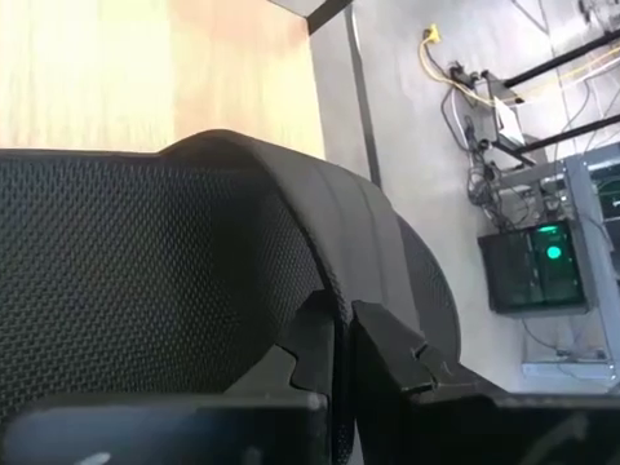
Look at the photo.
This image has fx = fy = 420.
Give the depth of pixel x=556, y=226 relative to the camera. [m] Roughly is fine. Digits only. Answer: 2.3
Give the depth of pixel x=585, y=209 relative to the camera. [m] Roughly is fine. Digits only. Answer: 2.3
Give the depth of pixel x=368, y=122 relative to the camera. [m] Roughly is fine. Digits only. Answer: 2.0
